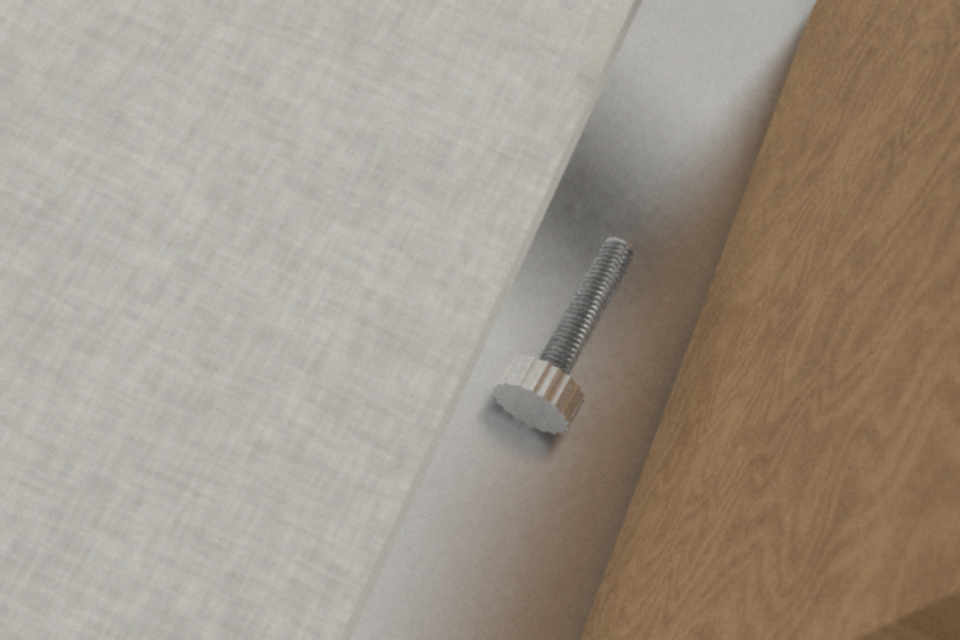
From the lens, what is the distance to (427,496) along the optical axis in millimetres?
349

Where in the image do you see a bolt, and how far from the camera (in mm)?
(547, 377), 344 mm

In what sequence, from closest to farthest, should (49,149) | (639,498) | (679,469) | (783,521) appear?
(783,521), (679,469), (639,498), (49,149)

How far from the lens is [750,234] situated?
35.4cm

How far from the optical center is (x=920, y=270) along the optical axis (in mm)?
203

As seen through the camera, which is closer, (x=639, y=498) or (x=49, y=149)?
(x=639, y=498)

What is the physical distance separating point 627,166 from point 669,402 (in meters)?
0.063

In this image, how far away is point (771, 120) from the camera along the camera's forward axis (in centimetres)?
40.1

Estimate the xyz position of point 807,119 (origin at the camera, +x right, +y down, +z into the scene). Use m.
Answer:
(0.072, -0.044, 0.346)

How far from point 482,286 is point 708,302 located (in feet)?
2.445

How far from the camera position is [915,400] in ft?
0.595

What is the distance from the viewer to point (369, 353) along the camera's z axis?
108.1 centimetres

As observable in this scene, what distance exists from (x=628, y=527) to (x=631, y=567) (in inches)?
1.03

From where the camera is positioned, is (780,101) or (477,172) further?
(477,172)

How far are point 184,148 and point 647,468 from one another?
81.5 centimetres

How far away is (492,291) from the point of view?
111.5 centimetres

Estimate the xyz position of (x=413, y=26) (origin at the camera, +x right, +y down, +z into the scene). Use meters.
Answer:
(-0.050, -0.222, 1.187)

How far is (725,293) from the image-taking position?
353 millimetres
